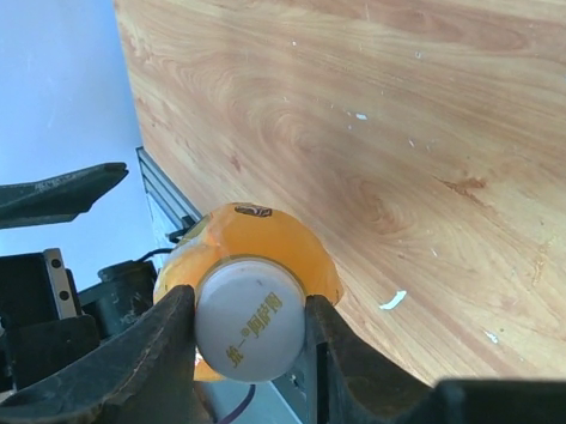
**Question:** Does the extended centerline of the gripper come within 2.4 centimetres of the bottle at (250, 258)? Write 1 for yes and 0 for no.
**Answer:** 1

